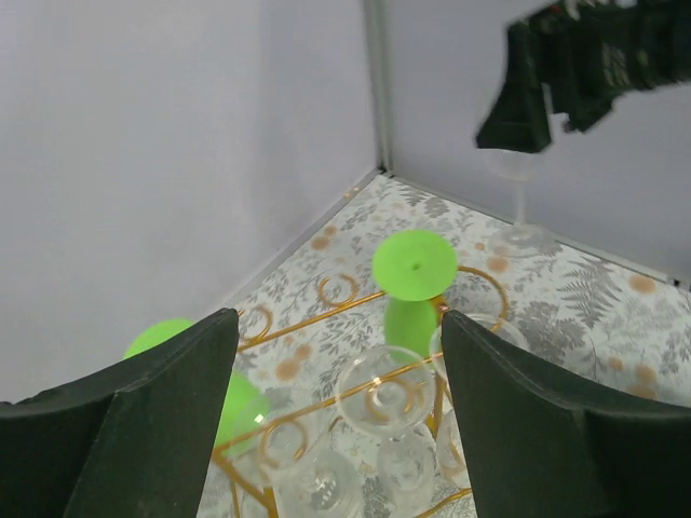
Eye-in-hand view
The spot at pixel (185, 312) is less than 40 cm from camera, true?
No.
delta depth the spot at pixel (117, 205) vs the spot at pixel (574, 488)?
51.2 cm.
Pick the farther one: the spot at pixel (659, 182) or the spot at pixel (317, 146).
The spot at pixel (317, 146).
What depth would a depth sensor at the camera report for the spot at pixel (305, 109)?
78.4 cm.
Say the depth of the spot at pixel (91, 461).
6.5 cm.
